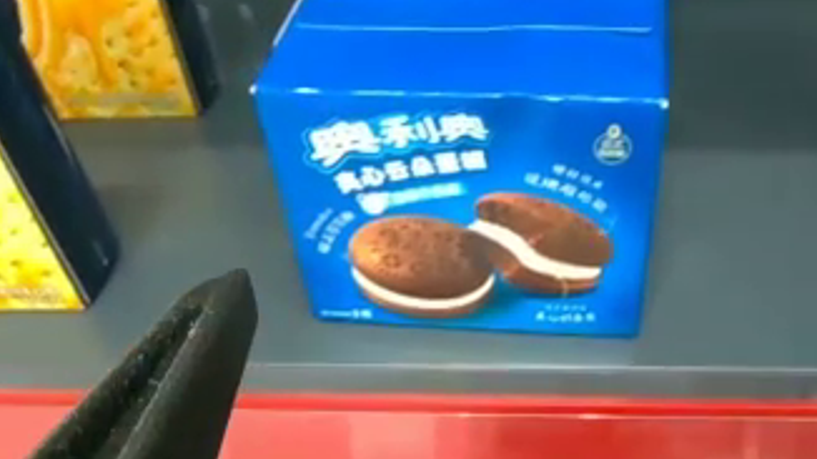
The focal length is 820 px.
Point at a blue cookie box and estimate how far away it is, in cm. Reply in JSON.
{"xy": [454, 76], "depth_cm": 21.8}
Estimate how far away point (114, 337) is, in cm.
27.6
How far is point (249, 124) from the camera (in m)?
0.361
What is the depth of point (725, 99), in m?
0.365
